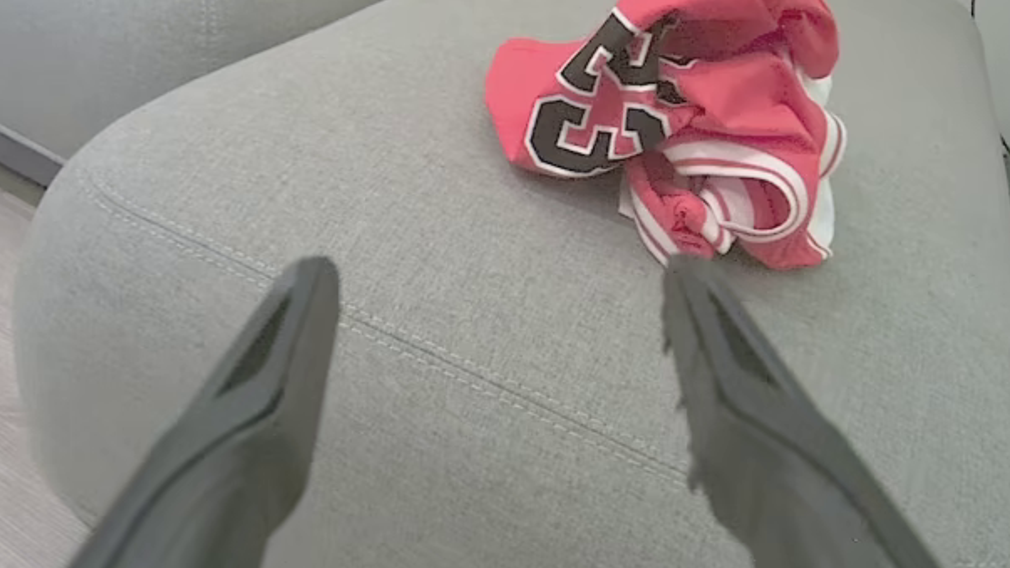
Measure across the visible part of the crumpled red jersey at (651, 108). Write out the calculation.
Real size: about 17.2 cm
Edge pixels: (490, 116), (826, 100)
Apparent size = sqrt((826 - 490)^2 + (116 - 100)^2) = 336 px
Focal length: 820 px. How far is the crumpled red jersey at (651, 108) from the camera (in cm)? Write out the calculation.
Distance from the camera = focal length * real size / apparent size = 820 * 17.2 / 336 = 42.0 cm
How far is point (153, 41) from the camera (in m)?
0.724
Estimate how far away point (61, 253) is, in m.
0.440
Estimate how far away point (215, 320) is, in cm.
39.8
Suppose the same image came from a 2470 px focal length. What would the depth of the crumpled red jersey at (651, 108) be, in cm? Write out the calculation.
Distance from the camera = focal length * real size / apparent size = 2470 * 17.2 / 336 = 126.4 cm
